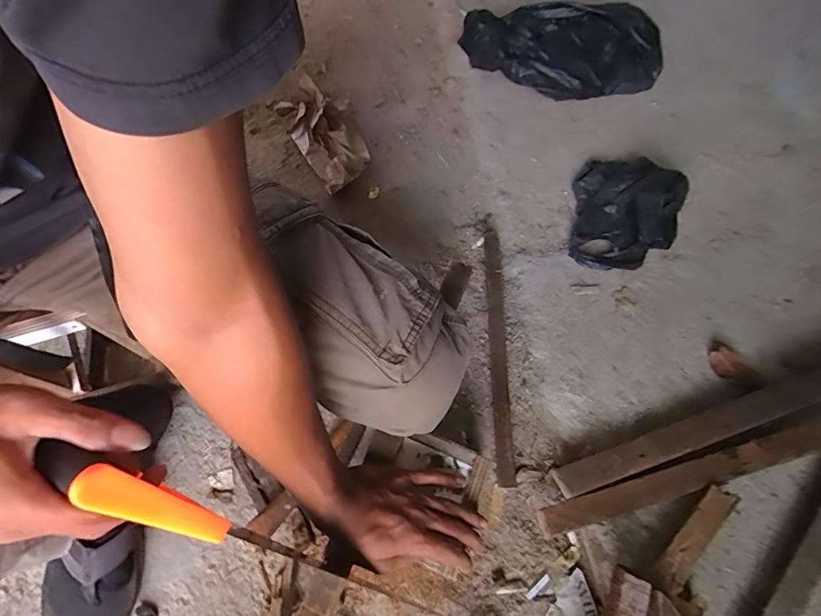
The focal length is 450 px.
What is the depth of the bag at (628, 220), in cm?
67.0
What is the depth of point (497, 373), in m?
0.625
